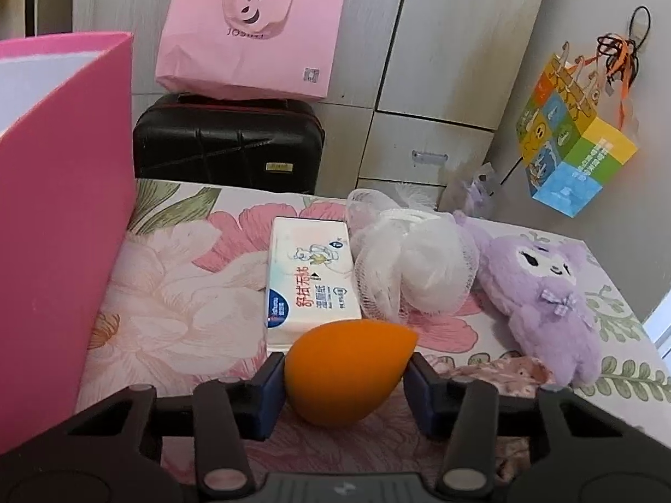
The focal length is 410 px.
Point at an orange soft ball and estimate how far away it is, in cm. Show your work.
Location: (345, 367)
Opposite edges: (284, 373), (402, 373)
Size in pixels = 402 - 284 = 118 px
Physical size ≈ 3.9 cm
Depth = focal length · physical size / size in pixels = 410 · 3.9 / 118 = 13.6 cm
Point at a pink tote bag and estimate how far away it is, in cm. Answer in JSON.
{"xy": [248, 29], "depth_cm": 60.9}
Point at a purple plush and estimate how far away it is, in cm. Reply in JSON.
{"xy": [527, 278], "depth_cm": 20.6}
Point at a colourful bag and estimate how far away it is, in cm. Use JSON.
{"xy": [572, 152], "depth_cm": 56.0}
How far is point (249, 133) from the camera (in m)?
0.654
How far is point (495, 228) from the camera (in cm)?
30.9
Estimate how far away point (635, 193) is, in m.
0.542
